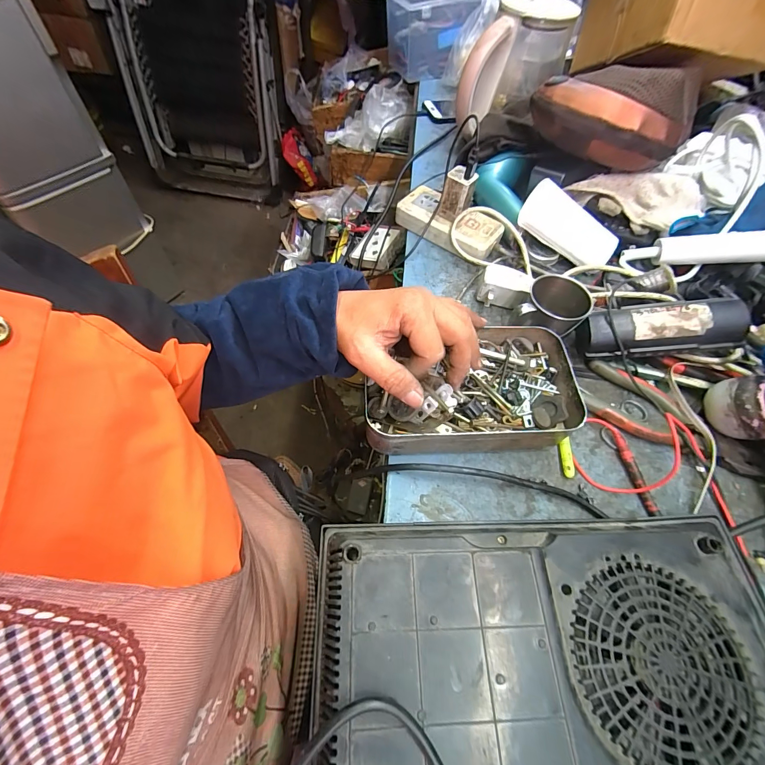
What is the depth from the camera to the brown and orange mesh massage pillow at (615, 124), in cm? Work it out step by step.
Edges: (530, 106), (696, 113)
True span across the line of sight: about 21.0 cm
Span in pixels = sqrt((696 - 530)^2 + (113 - 106)^2) = 166 px
Focal length: about 360 px
Depth = focal length * true span / span in pixels = 360 * 21.0 / 166 = 45.5 cm
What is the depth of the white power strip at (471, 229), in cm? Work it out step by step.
Edges: (400, 200), (494, 248)
True span across the line of sight: about 15.4 cm
Span in pixels = sqrt((494 - 400)^2 + (248 - 200)^2) = 106 px
Depth = focal length * true span / span in pixels = 360 * 15.4 / 106 = 52.3 cm
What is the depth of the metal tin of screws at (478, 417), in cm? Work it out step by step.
Edges: (364, 396), (579, 388)
True span across the line of sight: about 21.6 cm
Span in pixels = sqrt((579 - 364)^2 + (396 - 388)^2) = 215 px
Depth = focal length * true span / span in pixels = 360 * 21.6 / 215 = 36.2 cm
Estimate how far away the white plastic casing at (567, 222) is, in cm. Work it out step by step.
Edges: (526, 198), (608, 261)
True span across the line of sight: about 14.1 cm
Span in pixels = sqrt((608 - 526)^2 + (261 - 198)^2) = 103 px
Depth = focal length * true span / span in pixels = 360 * 14.1 / 103 = 49.3 cm
